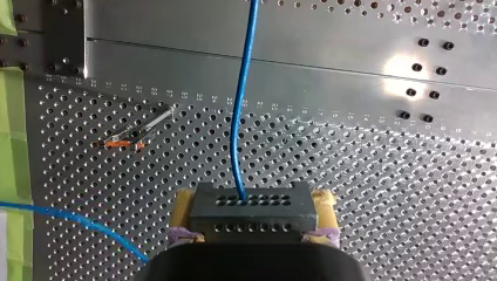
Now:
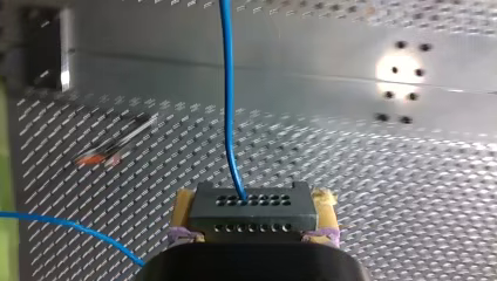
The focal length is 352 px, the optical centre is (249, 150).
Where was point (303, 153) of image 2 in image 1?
[322, 149]
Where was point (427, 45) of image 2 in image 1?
[449, 43]
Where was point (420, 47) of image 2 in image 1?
[442, 45]
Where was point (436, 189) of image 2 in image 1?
[456, 189]
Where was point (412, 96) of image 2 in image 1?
[433, 94]
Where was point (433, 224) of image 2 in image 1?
[450, 224]
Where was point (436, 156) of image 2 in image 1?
[458, 156]
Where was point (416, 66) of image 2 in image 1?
[438, 64]
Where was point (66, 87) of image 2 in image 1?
[87, 73]
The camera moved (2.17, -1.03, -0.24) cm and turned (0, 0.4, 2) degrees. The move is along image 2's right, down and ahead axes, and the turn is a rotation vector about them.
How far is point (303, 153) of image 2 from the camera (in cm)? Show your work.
Match in image 1: (322, 149)
Lens distortion: small
Corrected for the turn = (322, 149) rotated by (0, -0.4, -2) degrees = (319, 147)
Shift in x = 319 − 303 = 16 px
Pixels from centre = 319 − 249 = 70 px
Depth = (focal length × move right − pixels from centre × move ahead) ÷ shift = (352 × 2.17 − 70 × (-0.24)) ÷ 16 = (763.84 − (-16.8)) ÷ 16 = 780.64 ÷ 16 = 48.8 cm
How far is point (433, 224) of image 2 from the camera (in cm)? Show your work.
Match in image 1: (450, 224)
Lens distortion: small
Corrected for the turn = (450, 224) rotated by (0, -0.4, -2) degrees = (449, 217)
Shift in x = 449 − 433 = 16 px
Pixels from centre = 449 − 249 = 200 px
Depth = (focal length × move right − pixels from centre × move ahead) ÷ shift = (352 × 2.17 − 200 × (-0.24)) ÷ 16 = (763.84 − (-48)) ÷ 16 = 811.84 ÷ 16 = 50.7 cm
